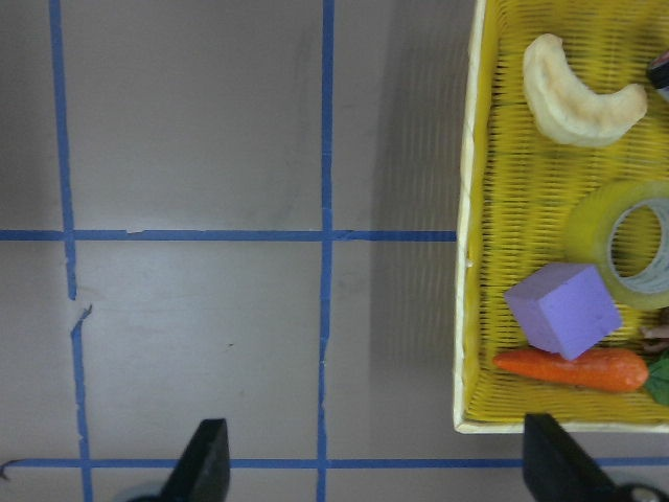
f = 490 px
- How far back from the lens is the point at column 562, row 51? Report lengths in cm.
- 40.9 centimeters.
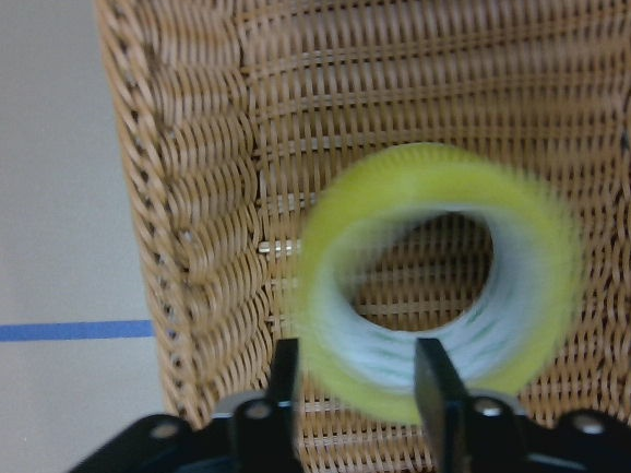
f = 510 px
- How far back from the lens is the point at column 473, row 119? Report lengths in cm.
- 22.9 centimeters.
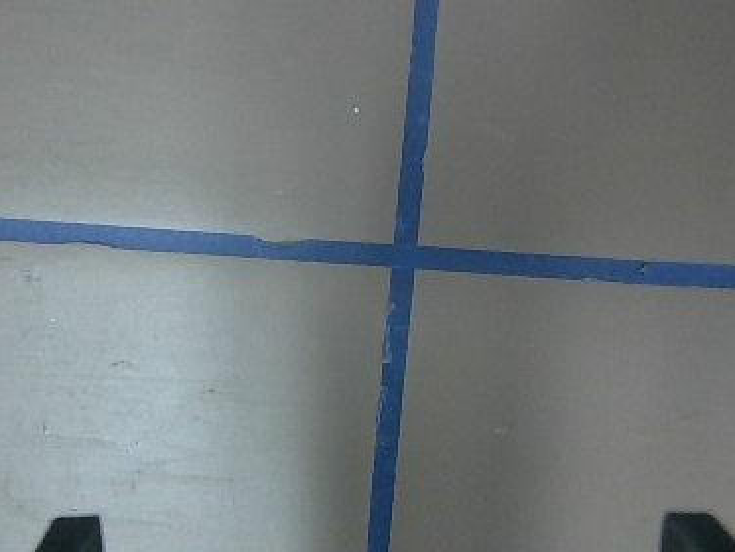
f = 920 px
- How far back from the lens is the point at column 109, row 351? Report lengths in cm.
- 39.1 centimeters.
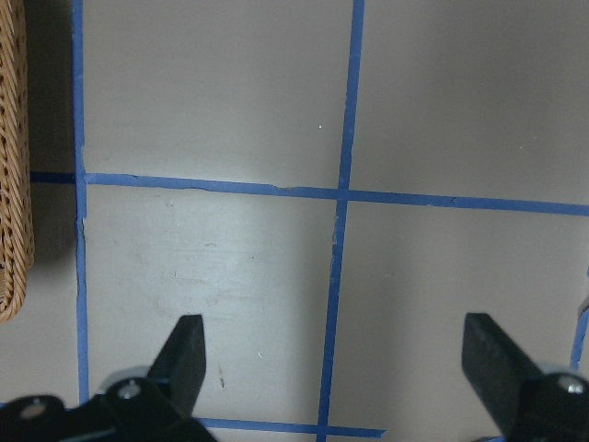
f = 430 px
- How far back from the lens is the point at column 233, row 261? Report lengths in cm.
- 40.2 centimeters.
